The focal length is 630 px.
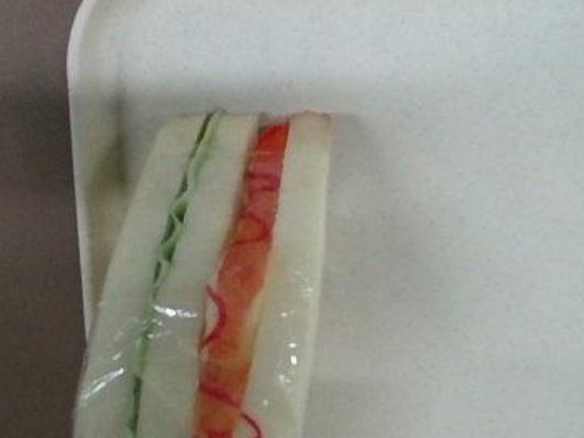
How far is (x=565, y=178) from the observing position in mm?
185

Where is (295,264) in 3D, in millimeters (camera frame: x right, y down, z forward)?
(1, 10, 134)

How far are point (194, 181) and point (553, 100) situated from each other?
0.104 meters

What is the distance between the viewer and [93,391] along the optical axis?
0.119 metres

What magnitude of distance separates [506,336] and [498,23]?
0.304 feet

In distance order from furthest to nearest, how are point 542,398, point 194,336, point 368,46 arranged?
point 542,398 → point 368,46 → point 194,336

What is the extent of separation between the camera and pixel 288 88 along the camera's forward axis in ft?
0.597

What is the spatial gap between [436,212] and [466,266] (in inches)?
0.76

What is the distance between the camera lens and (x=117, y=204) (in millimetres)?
195

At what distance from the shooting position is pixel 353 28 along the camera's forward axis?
0.582 feet

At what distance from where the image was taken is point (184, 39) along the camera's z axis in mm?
180

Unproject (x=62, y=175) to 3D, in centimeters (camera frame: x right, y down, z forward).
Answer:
(-7.2, -1.4, 19.4)

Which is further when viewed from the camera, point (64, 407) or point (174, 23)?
point (64, 407)

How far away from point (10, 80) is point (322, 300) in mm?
116

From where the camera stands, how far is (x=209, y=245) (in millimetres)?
134

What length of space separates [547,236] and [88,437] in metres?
0.140

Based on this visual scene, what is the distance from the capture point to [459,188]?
0.187 m

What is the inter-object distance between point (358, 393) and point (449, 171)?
76 millimetres

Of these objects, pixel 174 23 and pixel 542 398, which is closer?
pixel 174 23

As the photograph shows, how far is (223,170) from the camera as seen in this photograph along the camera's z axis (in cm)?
14.7

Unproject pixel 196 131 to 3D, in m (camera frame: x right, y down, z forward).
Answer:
(-0.024, -0.022, 0.158)

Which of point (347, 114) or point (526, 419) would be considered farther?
point (526, 419)

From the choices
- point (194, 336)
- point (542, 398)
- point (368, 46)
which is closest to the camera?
point (194, 336)
